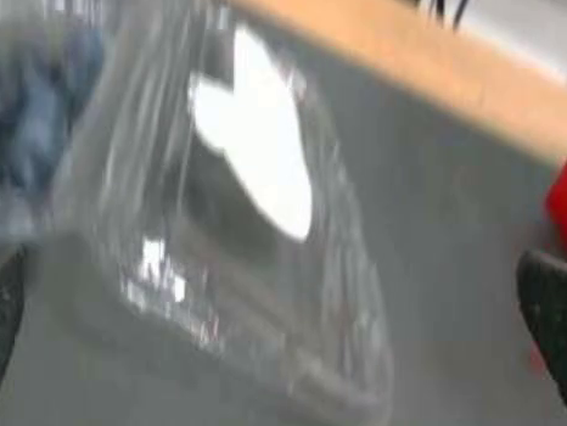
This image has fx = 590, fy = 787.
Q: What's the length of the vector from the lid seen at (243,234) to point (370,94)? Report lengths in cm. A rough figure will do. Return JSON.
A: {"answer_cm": 19}
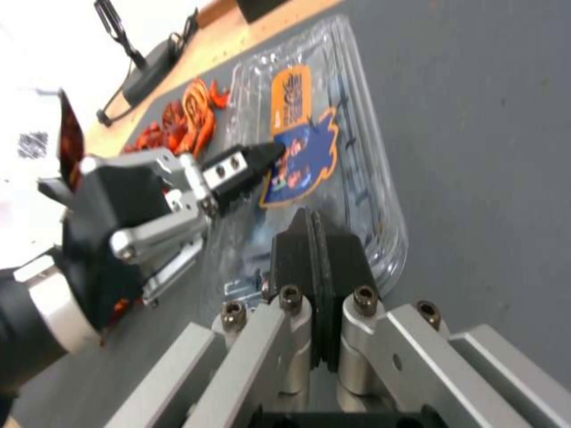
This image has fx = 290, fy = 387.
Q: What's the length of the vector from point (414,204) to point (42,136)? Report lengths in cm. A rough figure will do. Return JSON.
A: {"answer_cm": 20}
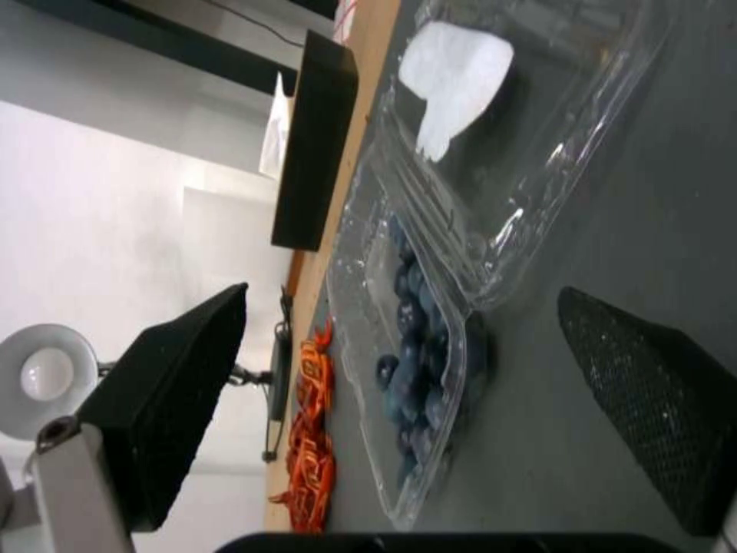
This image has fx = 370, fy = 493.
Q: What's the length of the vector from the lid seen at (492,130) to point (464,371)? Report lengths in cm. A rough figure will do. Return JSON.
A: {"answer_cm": 10}
